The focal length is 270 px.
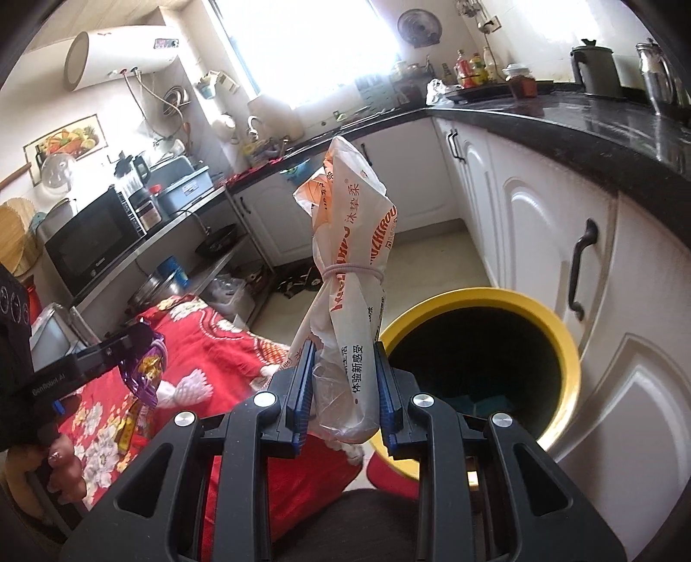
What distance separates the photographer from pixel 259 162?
5.802 ft

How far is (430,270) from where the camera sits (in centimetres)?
126.2

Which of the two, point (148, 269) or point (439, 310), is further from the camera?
point (148, 269)

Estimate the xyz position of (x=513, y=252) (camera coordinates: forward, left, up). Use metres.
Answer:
(0.498, -0.375, 0.070)

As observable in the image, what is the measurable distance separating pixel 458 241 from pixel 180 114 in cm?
197.8

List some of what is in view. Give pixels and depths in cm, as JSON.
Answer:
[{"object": "soft white-and-orange plastic bag", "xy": [346, 268], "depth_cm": 13.4}]

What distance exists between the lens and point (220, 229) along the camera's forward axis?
1625mm

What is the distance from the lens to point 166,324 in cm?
57.8

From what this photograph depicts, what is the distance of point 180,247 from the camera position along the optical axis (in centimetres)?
149.7

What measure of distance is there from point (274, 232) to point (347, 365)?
1.655 metres

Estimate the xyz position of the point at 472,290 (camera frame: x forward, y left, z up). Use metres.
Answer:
(0.352, -0.185, -0.009)

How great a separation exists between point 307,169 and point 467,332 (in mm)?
1192

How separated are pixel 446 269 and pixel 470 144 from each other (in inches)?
28.00

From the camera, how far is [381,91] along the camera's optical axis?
140.5 cm

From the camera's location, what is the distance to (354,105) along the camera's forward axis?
4.972ft

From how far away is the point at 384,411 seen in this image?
0.260 ft

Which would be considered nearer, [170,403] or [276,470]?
[276,470]

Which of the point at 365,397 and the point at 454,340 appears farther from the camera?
the point at 454,340
